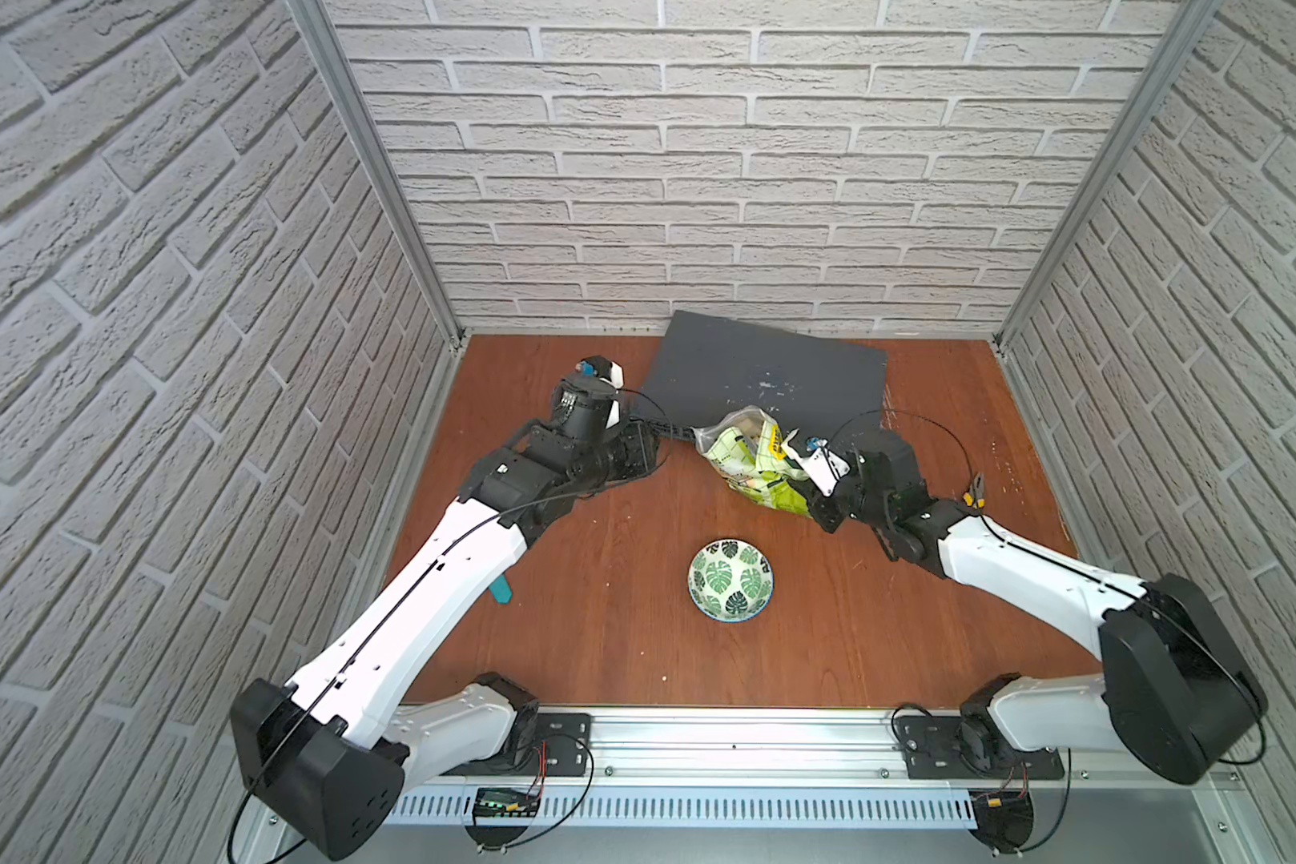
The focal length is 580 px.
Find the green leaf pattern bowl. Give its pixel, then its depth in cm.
(731, 580), 89.0 cm
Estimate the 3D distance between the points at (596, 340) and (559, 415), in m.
0.69
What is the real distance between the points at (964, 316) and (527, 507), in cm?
106.4
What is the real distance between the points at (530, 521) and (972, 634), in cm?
69.3
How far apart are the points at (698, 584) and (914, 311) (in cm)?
74.3
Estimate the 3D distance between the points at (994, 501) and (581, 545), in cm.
69.0
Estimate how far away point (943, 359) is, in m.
1.20
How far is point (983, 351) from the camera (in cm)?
121.5
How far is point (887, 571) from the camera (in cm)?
91.4
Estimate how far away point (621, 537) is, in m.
0.95
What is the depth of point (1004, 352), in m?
1.28
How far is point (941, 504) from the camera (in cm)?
66.2
